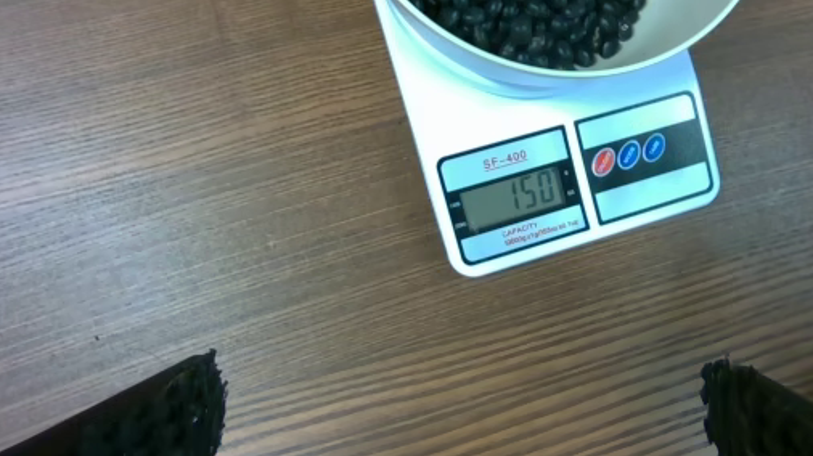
[request] I need the approach-axis distance from the fingertips to the bowl located at [717, 10].
A. 22.2 cm B. 37.0 cm C. 13.3 cm
[reply] C
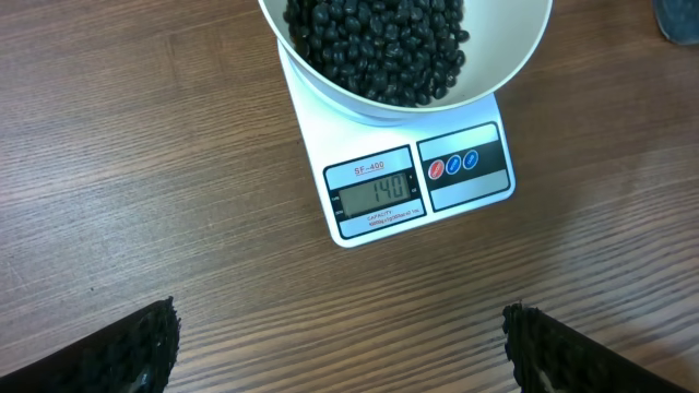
[request] I need the approach-axis distance from the fingertips to the scale located at [415, 223].
A. 16.2 cm B. 29.6 cm
[reply] A
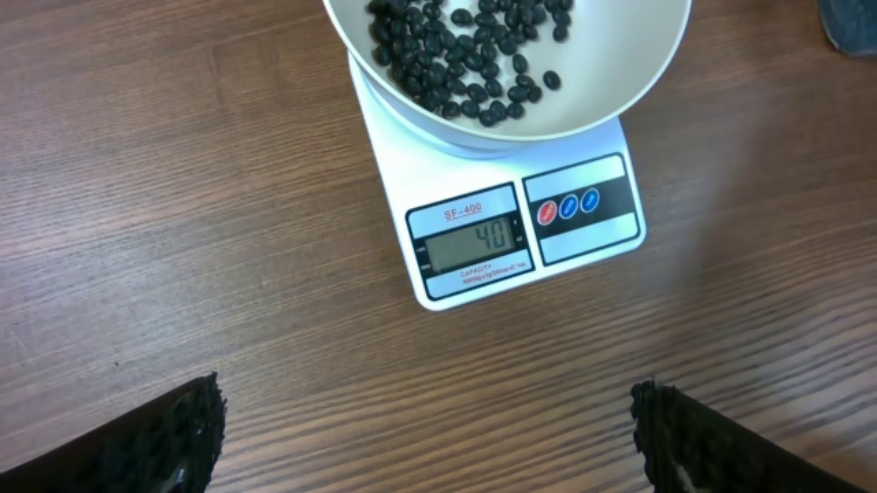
[request] I need the approach-axis distance from the fingertips to the scale located at [521, 234].
A. 28.1 cm B. 10.7 cm C. 45.6 cm D. 17.3 cm
[reply] D
